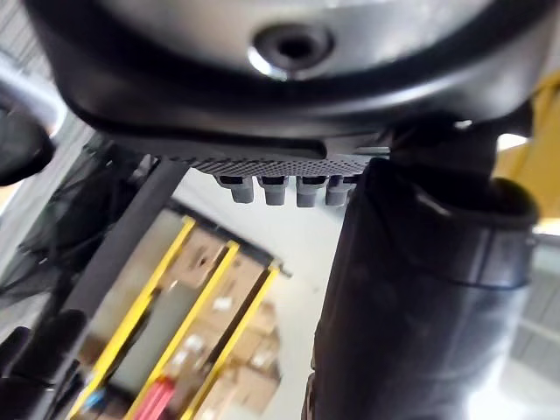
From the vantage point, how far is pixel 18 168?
0.381m

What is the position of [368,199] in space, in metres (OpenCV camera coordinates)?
(0.016, -0.005, 0.056)

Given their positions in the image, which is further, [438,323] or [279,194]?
[279,194]

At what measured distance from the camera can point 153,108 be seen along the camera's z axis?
53mm

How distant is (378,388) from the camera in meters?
0.054

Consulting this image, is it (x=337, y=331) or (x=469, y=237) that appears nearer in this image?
(x=469, y=237)

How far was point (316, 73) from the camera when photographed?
0.158 ft

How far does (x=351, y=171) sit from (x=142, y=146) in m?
0.062

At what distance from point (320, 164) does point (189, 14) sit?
0.166 ft

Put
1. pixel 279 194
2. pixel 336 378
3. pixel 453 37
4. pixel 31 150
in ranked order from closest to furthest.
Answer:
pixel 453 37
pixel 336 378
pixel 279 194
pixel 31 150

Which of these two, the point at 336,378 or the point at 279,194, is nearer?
the point at 336,378

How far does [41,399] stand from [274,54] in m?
0.204

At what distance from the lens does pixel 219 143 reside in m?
0.061

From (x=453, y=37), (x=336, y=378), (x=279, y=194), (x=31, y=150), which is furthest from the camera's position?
(x=31, y=150)

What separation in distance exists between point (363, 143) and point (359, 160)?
1.5 centimetres

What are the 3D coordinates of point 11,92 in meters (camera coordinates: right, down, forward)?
(-0.356, -0.167, 0.317)

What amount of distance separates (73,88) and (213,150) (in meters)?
0.029

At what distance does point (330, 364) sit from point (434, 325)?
2.9 cm

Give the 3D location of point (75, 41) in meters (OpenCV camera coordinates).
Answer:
(-0.037, -0.032, 0.044)

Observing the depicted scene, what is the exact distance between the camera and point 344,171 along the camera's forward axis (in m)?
0.089

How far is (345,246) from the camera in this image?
6.4 cm

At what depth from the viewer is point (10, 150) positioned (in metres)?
0.354

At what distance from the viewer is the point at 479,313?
4.7 centimetres
